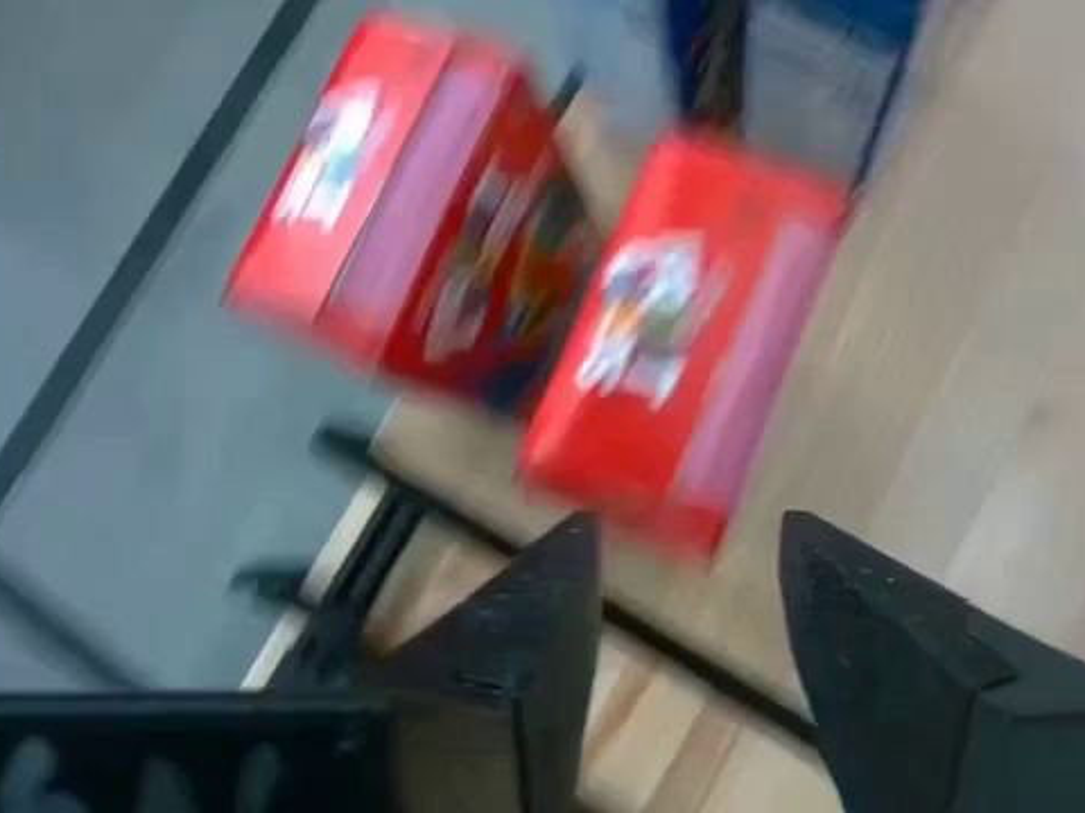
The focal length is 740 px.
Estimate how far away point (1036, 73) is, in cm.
25.5
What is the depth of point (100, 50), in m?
1.555
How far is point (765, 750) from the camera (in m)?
0.371
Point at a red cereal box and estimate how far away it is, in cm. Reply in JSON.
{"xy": [643, 439], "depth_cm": 12.9}
